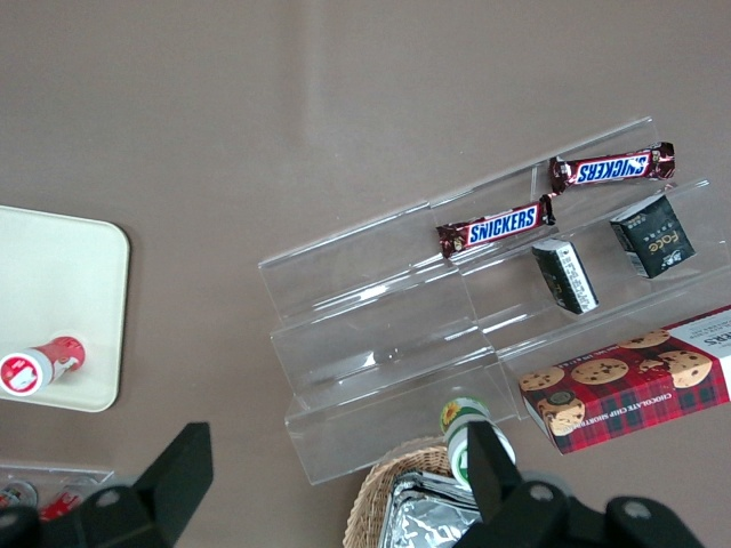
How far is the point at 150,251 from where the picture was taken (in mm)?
586

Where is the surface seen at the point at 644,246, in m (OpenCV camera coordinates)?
(0.281, -0.025, 0.471)

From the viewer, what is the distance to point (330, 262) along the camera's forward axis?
22.87 inches

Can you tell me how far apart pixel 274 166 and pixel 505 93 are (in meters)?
0.300

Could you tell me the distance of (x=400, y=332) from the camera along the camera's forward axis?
56.5cm

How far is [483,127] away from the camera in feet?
1.854

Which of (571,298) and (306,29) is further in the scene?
(306,29)

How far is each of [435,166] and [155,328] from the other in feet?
1.377

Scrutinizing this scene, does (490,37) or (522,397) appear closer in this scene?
(522,397)

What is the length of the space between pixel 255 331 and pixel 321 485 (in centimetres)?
23.0

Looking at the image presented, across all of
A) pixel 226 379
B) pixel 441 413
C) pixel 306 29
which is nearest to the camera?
pixel 441 413

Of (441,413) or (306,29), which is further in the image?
(306,29)

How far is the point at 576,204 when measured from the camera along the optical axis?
55.9cm

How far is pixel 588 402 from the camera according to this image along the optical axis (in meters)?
0.383

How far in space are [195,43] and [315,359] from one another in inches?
16.29

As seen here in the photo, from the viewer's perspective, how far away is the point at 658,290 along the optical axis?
0.540m

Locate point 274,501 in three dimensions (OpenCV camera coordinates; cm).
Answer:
(-13.4, 31.8, 62.6)

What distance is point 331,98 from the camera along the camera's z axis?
1.845 feet

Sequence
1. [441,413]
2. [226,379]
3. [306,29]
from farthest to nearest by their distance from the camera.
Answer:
[226,379]
[306,29]
[441,413]

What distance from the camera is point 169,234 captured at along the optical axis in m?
0.583

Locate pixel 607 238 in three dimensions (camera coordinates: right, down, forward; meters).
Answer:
(0.296, -0.041, 0.575)

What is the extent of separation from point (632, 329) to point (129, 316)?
0.619 meters

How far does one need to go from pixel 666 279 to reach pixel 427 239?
0.917 ft
